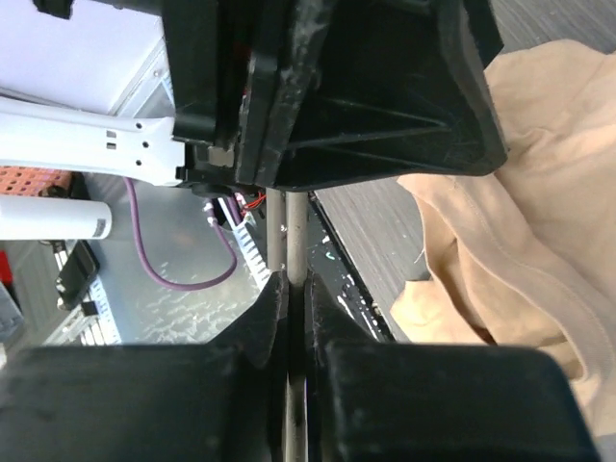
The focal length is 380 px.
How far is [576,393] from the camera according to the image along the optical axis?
3.1cm

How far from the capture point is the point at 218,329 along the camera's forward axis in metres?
0.557

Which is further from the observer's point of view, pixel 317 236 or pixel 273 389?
pixel 317 236

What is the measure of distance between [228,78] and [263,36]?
0.023 m

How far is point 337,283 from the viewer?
45.7 cm

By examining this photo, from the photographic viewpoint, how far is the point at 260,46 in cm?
6.8

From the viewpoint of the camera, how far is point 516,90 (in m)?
0.341

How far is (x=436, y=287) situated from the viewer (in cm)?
34.8

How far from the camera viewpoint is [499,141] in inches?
4.34

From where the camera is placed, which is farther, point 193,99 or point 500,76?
point 500,76

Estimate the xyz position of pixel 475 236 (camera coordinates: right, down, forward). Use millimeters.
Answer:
(123, 1, 267)

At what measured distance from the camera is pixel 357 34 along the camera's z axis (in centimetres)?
7.8

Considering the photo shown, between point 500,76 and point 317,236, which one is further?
point 317,236

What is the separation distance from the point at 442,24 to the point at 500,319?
26.6 cm

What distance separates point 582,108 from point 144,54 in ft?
2.087

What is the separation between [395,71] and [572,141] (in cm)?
26.6

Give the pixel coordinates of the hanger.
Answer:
[296,236]

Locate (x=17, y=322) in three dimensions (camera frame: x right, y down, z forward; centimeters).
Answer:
(-201.9, 62.0, 264.7)
